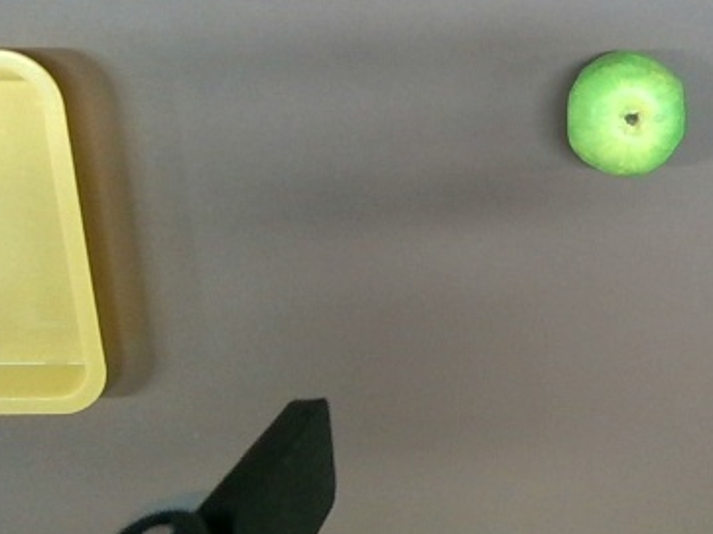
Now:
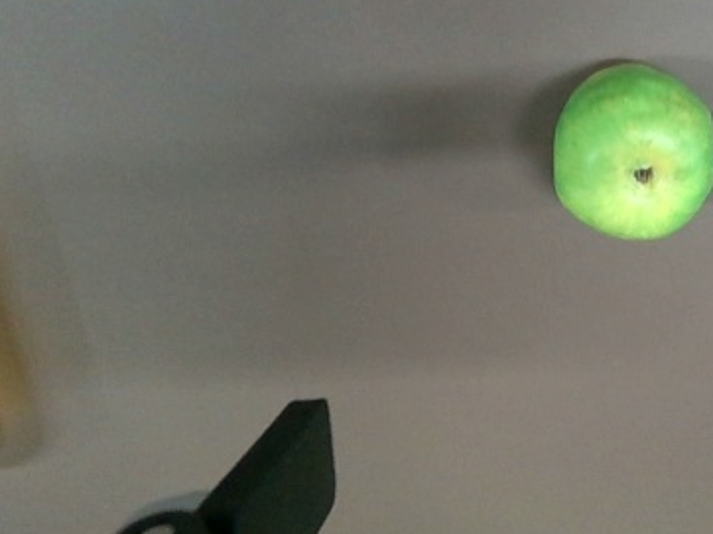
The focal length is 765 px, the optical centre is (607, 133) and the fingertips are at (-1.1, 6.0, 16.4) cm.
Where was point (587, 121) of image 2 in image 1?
[591, 80]
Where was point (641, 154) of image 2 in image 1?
[629, 102]
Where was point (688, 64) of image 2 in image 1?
[667, 55]
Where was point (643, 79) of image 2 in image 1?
[631, 55]
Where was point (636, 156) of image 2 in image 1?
[626, 104]
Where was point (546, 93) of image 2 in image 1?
[562, 77]
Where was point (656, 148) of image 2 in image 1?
[641, 98]
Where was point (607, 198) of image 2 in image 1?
[605, 135]
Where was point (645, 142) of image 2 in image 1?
[632, 94]
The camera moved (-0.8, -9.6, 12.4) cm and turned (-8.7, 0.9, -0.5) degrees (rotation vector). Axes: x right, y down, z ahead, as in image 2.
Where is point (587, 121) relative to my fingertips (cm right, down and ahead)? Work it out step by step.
In image 1: (591, 80)
Lens distortion: small
With the camera's turn undone = (591, 80) rotated by (8.7, -0.9, 0.5) degrees = (579, -39)
Disparity in y = -39 - 121 = -160 px
Pixels from centre = -39 - 133 = -172 px
Depth = (focal length * move down - pixels from centre * move ahead) / disparity = (765 * (-9.6) - (-172) * 12.4) / (-160) = (-7344 - (-2132.8)) / (-160) = -5211.2 / (-160) = 32.6 cm
Right of the camera = (x - centre x) * depth / focal length = (587 - 607) * 32.6 / 765 = -0.9 cm
Down from the camera = (y - centre y) * depth / focal length = (121 - 133) * 32.6 / 765 = -0.5 cm
Offset = (right, down, depth) - fingertips = (-0.9, -0.5, 32.6) - (-1.1, 6.0, 16.4) = (0.2, -6.5, 16.2) cm
Would the fingertips close on that exact spot? no
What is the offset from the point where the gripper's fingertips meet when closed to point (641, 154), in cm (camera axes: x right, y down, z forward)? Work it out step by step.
In image 1: (629, 102)
Lens distortion: small
With the camera's turn undone = (629, 102) rotated by (8.7, -0.9, 0.5) degrees = (618, -16)
Disparity in y = -16 - 154 = -170 px
Pixels from centre = -16 - 133 = -149 px
Depth = (focal length * move down - pixels from centre * move ahead) / disparity = (765 * (-9.6) - (-149) * 12.4) / (-170) = (-7344 - (-1847.6)) / (-170) = -5496.4 / (-170) = 32.3 cm
Right of the camera = (x - centre x) * depth / focal length = (641 - 607) * 32.3 / 765 = 1.4 cm
Down from the camera = (y - centre y) * depth / focal length = (154 - 133) * 32.3 / 765 = 0.9 cm
Offset = (right, down, depth) - fingertips = (1.4, 0.9, 32.3) - (-1.1, 6.0, 16.4) = (2.5, -5.1, 15.9) cm
Would the fingertips close on that exact spot? no
